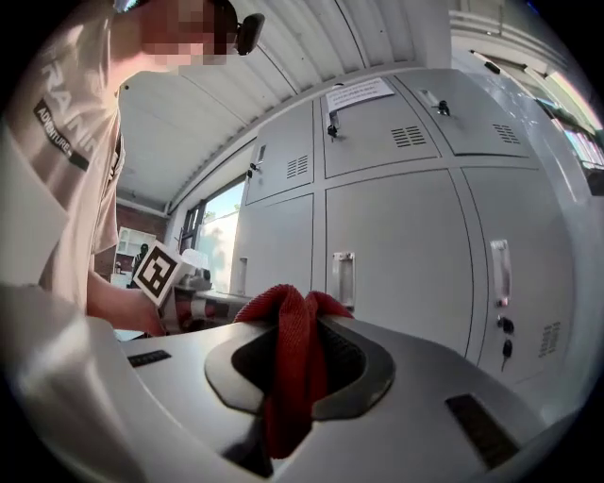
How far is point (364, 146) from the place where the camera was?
0.285 m

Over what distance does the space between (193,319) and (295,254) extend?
228 mm

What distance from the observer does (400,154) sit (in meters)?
0.239

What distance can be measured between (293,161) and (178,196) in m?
3.863

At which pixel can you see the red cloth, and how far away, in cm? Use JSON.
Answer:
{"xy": [288, 363], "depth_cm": 7.4}

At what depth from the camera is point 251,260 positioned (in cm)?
39.2

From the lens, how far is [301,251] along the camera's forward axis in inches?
12.39

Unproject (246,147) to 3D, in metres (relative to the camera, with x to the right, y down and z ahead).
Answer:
(-0.706, -1.195, 1.540)

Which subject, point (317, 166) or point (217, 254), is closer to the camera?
point (317, 166)

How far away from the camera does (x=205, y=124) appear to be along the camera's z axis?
4.369 ft

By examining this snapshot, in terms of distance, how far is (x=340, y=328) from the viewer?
0.077 meters

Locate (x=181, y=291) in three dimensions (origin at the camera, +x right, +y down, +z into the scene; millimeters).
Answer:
(-144, 58, 135)

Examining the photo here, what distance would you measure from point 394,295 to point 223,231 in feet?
7.481

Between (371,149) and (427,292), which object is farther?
(371,149)

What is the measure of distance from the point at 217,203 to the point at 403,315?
2.898 meters

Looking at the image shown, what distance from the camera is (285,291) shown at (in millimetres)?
90

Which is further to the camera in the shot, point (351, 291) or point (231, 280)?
point (231, 280)

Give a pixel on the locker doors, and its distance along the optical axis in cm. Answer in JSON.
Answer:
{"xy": [401, 246], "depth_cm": 21.5}

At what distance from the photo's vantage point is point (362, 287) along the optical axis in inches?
9.24
